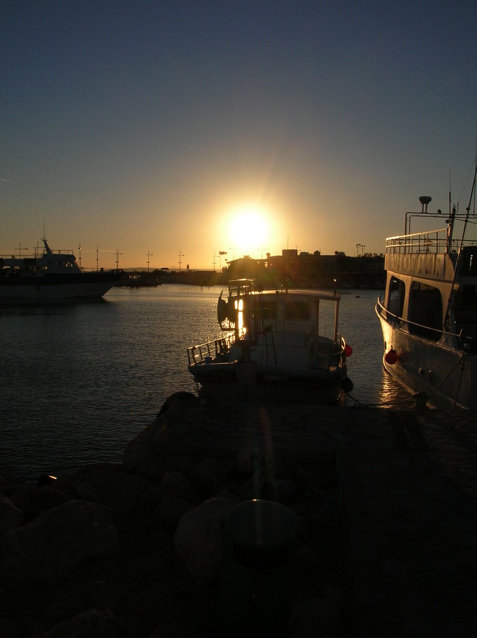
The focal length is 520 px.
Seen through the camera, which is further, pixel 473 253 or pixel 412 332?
pixel 412 332

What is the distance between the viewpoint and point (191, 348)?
1388 centimetres

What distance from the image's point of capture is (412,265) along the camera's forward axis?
1730cm

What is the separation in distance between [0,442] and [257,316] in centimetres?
712

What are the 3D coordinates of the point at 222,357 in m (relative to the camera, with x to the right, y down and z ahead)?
(-0.48, 1.13, 15.23)

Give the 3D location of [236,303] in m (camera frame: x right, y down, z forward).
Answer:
(-0.04, -0.40, 13.35)

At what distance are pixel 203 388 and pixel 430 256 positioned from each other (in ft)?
25.6

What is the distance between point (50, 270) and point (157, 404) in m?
64.5

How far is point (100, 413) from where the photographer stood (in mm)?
15008

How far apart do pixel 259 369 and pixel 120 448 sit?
373 centimetres

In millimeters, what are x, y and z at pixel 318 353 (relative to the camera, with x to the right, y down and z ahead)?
(2642, 1126, 17125)

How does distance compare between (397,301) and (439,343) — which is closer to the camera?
(439,343)

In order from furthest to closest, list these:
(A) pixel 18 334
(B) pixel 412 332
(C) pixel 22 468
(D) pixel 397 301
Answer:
(A) pixel 18 334, (D) pixel 397 301, (B) pixel 412 332, (C) pixel 22 468

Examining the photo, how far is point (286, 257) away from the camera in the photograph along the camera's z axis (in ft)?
61.9

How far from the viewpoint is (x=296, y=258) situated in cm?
5103

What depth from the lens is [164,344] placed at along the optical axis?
3055 cm

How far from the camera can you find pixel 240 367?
40.6 ft

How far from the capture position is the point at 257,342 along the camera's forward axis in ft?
41.2

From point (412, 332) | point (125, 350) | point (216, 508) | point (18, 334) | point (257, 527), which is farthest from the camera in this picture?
point (18, 334)

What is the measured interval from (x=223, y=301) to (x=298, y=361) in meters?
2.77

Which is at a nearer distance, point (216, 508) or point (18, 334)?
point (216, 508)

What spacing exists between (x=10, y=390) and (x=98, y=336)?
1694cm

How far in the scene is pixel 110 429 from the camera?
536 inches
